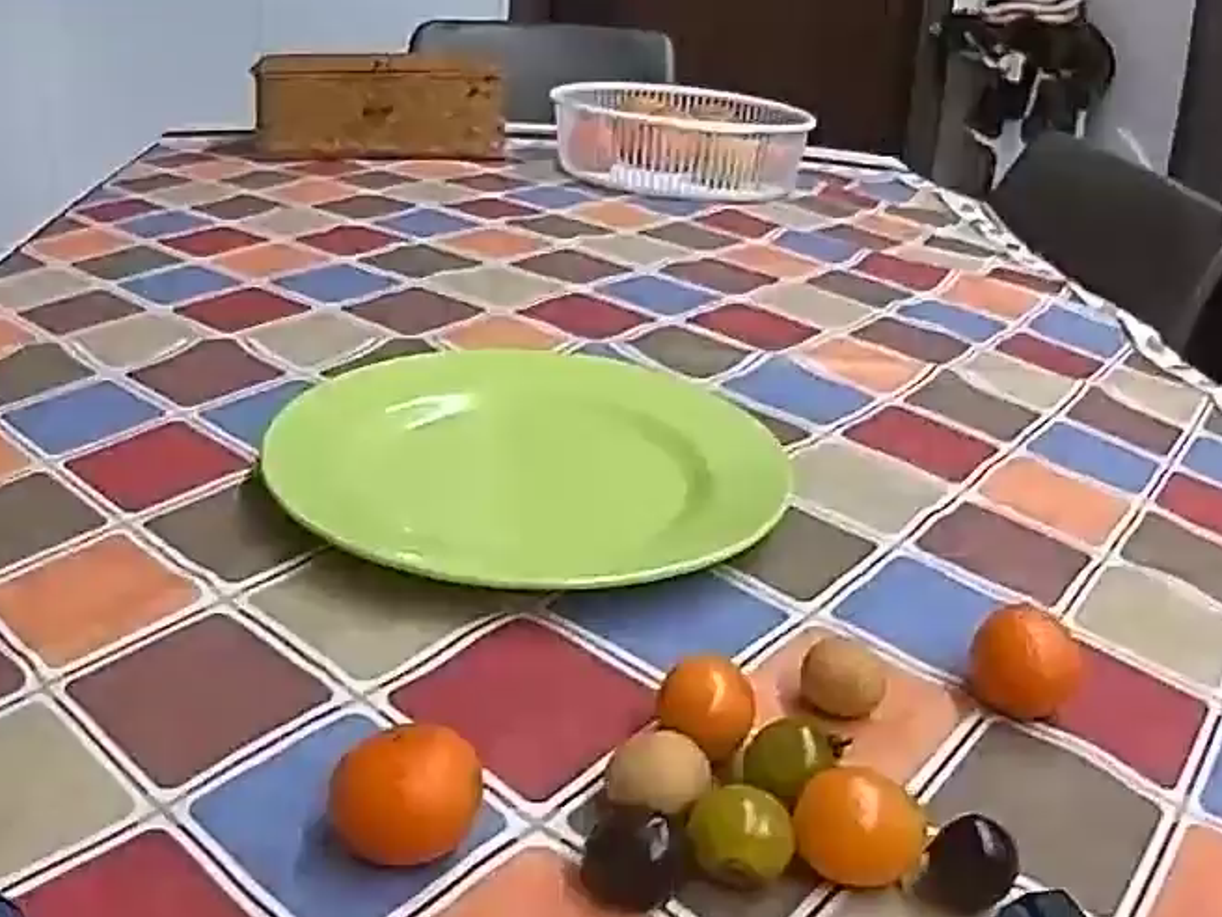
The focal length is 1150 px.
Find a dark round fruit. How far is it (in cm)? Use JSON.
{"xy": [969, 867], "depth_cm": 28.0}
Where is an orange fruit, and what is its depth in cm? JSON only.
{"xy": [401, 800], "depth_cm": 28.5}
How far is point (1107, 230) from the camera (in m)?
0.866
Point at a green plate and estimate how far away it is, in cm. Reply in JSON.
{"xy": [535, 472], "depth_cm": 49.0}
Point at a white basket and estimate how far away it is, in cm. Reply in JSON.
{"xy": [628, 135], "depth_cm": 99.9}
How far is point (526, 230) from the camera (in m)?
0.861
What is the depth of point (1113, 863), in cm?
30.3
